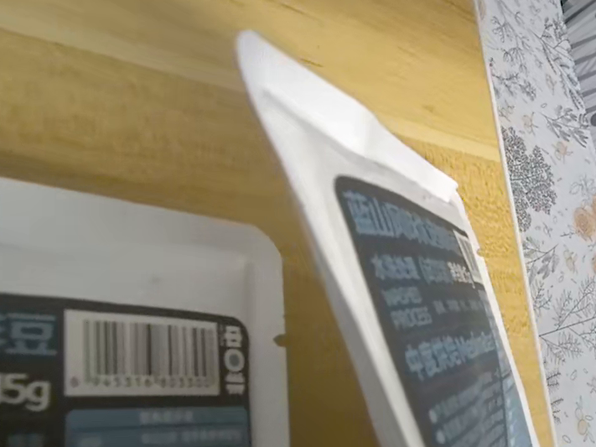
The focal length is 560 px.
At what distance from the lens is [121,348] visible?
0.093 meters

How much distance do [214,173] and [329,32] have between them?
5.2cm

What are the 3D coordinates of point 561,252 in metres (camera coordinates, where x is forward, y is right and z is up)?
(0.452, 0.225, -0.020)

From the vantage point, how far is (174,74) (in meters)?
0.123

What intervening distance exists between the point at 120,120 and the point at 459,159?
0.296 ft

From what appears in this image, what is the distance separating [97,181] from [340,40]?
0.232 ft

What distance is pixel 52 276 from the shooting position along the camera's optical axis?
94 millimetres

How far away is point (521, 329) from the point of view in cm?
15.7

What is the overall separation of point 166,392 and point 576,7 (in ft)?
2.119

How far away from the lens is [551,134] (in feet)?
1.626

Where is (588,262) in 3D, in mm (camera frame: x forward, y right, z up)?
(473, 264, -30)

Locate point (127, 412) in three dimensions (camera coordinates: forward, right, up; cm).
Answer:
(9.0, -2.3, -2.6)

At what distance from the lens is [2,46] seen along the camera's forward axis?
0.110 m

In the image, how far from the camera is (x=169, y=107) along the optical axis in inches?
4.72

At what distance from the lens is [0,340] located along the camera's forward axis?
87 mm

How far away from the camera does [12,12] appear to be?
0.370 feet
